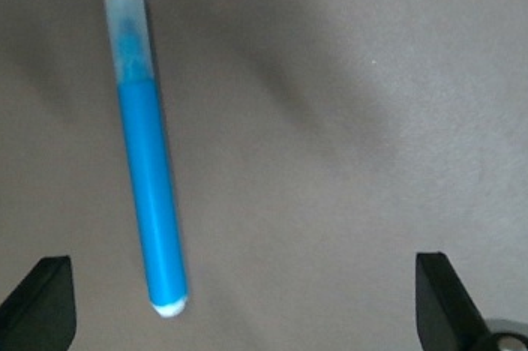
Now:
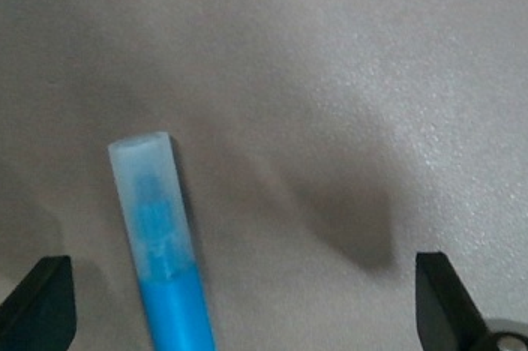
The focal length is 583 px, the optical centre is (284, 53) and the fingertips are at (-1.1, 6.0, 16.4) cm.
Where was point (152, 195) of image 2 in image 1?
[128, 31]
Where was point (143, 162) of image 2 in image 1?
[125, 9]
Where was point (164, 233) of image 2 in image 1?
[133, 54]
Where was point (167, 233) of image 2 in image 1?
[135, 55]
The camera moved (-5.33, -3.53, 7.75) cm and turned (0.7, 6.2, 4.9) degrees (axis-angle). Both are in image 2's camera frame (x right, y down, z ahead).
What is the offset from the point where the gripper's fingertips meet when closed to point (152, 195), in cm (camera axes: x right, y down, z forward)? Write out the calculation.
Same point in image 1: (128, 31)
Lens distortion: small
Corrected for the turn = (128, 31) rotated by (-0.7, -6.2, -4.9) degrees = (57, 54)
Parallax in y = 54 − 195 = -141 px
Pixels from centre = 54 − 53 = 1 px
Depth = (focal length × move down − pixels from centre × move ahead) ÷ parallax = (583 × (-3.53) − 1 × 7.75) ÷ (-141) = (-2057.99 − 7.75) ÷ (-141) = -2065.74 ÷ (-141) = 14.7 cm
Right of the camera = (x − centre x) × depth ÷ focal length = (152 − 284) × 14.7 ÷ 583 = -3.3 cm
Down from the camera = (y − centre y) × depth ÷ focal length = (195 − 53) × 14.7 ÷ 583 = 3.6 cm
From the fingertips = (right, down, depth) − fingertips = (-3.3, 3.6, 14.7) − (-1.1, 6.0, 16.4) = (-2.2, -2.4, -1.7) cm
Between the fingers? no
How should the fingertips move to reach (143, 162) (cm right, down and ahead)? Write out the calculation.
Same point in image 1: (125, 9)
Lens distortion: small
Corrected for the turn = (125, 9) rotated by (-0.7, -6.2, -4.9) degrees = (52, 32)
Parallax in y = 32 − 162 = -130 px
Pixels from centre = 32 − 53 = -21 px
Depth = (focal length × move down − pixels from centre × move ahead) ÷ parallax = (583 × (-3.53) − (-21) × 7.75) ÷ (-130) = (-2057.99 − (-162.75)) ÷ (-130) = -1895.24 ÷ (-130) = 14.6 cm
Right of the camera = (x − centre x) × depth ÷ focal length = (143 − 284) × 14.6 ÷ 583 = -3.5 cm
Down from the camera = (y − centre y) × depth ÷ focal length = (162 − 53) × 14.6 ÷ 583 = 2.7 cm
From the fingertips = (right, down, depth) − fingertips = (-3.5, 2.7, 14.6) − (-1.1, 6.0, 16.4) = (-2.4, -3.3, -1.8) cm
Between the fingers? no
